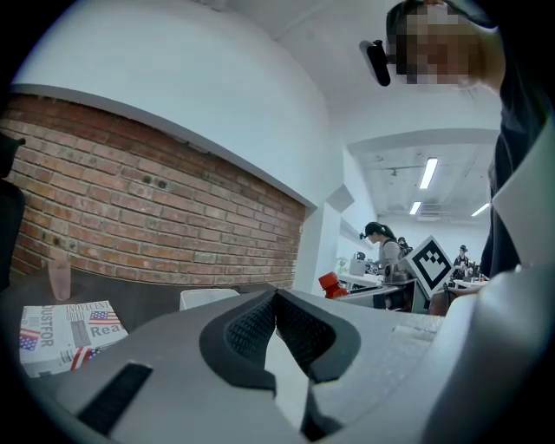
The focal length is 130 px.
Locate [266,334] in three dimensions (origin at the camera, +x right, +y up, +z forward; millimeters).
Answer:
(-8, -86, 82)

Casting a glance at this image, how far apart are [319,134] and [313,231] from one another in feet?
3.29

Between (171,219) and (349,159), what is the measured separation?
1568 millimetres

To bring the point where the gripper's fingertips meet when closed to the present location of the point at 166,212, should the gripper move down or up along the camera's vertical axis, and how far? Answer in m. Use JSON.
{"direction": "up", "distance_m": 0.100}

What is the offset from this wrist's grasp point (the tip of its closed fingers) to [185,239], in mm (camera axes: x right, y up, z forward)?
(-449, -27, 438)

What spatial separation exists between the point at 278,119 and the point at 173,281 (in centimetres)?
115.7

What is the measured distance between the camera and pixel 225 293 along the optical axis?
0.43 m

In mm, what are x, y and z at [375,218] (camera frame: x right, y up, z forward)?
(3972, 202, 4550)

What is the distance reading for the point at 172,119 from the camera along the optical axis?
35.9cm

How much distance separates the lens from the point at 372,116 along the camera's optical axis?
986 mm

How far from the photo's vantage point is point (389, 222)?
457.0 cm

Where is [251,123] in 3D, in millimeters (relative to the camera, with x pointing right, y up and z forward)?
(-148, 561, 624)

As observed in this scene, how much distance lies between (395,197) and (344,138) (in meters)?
3.92

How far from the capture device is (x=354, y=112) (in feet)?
3.74

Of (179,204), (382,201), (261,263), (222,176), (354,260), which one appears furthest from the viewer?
(382,201)

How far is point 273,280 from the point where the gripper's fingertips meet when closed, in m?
0.94

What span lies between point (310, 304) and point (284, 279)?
3.512 feet

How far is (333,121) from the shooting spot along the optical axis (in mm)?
1319

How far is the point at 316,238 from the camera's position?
1091 millimetres

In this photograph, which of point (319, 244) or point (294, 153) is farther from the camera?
point (319, 244)

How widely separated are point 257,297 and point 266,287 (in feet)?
2.62

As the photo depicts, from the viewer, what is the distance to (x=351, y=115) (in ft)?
3.80

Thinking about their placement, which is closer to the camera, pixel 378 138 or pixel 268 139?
pixel 268 139

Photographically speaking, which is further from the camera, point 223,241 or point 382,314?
point 223,241

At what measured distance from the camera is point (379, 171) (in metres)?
2.58

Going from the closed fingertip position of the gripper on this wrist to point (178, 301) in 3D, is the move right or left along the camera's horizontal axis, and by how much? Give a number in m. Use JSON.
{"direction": "left", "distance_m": 0.394}

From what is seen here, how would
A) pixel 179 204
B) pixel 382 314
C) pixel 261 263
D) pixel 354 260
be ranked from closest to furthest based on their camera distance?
pixel 382 314 → pixel 179 204 → pixel 261 263 → pixel 354 260
